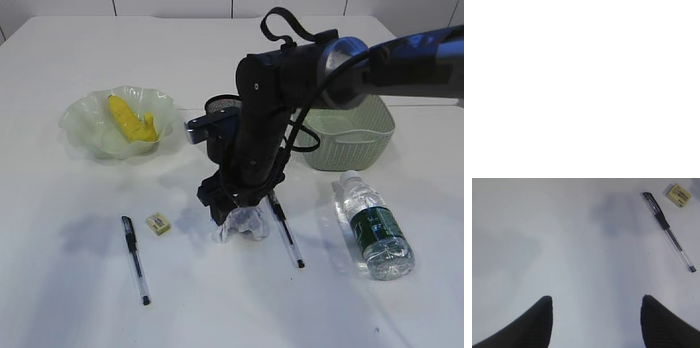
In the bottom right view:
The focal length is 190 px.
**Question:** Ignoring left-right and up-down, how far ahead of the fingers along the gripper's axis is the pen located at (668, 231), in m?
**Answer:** 0.205m

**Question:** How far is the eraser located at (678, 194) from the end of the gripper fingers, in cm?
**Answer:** 25.9cm

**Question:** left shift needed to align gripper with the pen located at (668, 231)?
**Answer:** No

